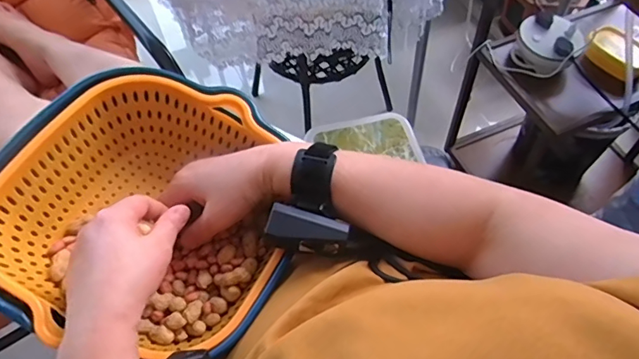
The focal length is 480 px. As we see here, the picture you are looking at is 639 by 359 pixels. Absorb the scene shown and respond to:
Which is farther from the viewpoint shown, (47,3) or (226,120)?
(47,3)

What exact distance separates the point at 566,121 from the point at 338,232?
0.665m

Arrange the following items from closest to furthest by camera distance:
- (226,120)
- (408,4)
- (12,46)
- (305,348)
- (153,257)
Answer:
1. (305,348)
2. (153,257)
3. (226,120)
4. (408,4)
5. (12,46)

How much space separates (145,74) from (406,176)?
0.270 m

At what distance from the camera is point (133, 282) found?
1.199ft

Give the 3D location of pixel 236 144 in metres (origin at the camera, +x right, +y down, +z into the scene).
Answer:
(-0.087, -0.037, 0.516)

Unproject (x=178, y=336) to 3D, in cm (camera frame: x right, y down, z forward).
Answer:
(-12.2, 13.7, 43.5)

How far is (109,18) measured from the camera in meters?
1.004

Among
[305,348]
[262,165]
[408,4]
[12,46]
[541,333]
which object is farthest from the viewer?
[12,46]

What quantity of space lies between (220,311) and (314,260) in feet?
0.323

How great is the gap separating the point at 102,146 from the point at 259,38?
40.6 centimetres

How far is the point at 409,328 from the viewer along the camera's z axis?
0.856 feet

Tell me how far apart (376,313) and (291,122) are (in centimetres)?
120.9

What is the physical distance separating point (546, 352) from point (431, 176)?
215mm

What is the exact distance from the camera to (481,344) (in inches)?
8.85

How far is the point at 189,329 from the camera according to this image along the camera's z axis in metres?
0.437

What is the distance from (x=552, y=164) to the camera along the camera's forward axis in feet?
3.818

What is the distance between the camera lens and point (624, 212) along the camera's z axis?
2.908 feet

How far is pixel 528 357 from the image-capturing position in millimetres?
212

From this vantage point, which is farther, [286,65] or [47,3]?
[286,65]

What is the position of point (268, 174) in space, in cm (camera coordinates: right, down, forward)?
(-4.4, -0.4, 43.0)

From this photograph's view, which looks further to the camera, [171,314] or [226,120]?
[226,120]

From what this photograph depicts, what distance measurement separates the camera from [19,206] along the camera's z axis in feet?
1.453
